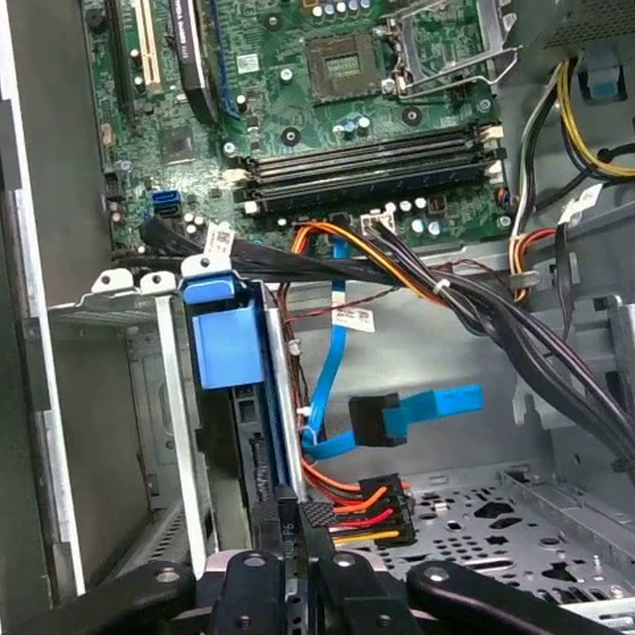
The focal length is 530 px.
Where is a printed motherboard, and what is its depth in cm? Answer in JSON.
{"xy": [263, 118], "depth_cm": 32.9}
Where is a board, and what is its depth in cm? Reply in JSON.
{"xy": [266, 39], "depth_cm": 33.1}
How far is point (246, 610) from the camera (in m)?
0.092
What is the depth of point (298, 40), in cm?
32.9
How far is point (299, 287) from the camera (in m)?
0.288
